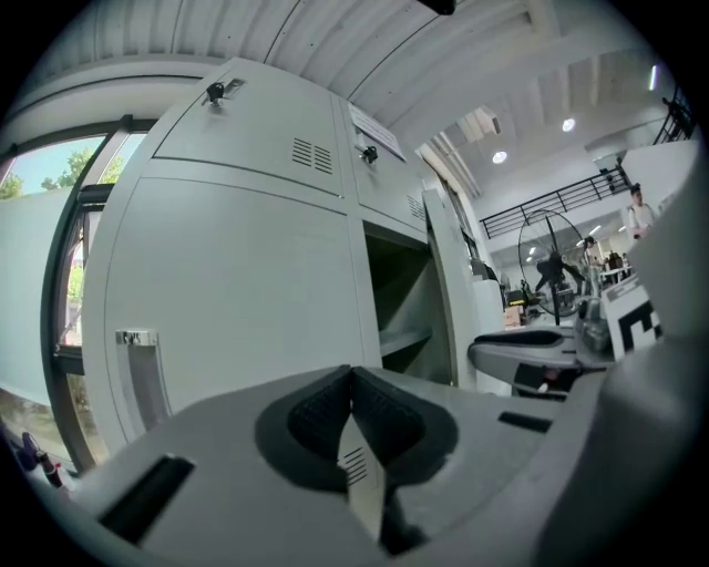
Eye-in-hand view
Prompt: So how far away from us is the spot at pixel (493, 230) in this picture?
Response: 460.7 cm.

Prompt: Estimate how far from the lens the spot at pixel (425, 320) is.
Response: 43.6 cm.

Prompt: I'd like the distance from the camera to the spot at pixel (411, 140).
Response: 137.3 cm.

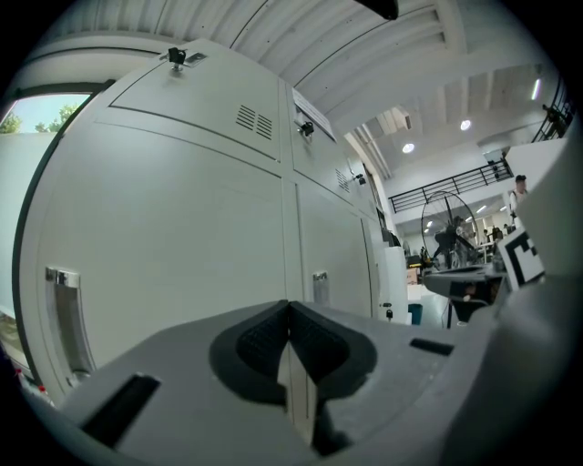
Prompt: So how far away from us is the spot at pixel (254, 239) in this picture?
Response: 15.1 cm.

Prompt: Estimate how far from the lens the spot at pixel (322, 181) is.
Response: 29.1 cm.

Prompt: I'd like the distance from the camera to the spot at pixel (178, 195).
Response: 10.4 cm.

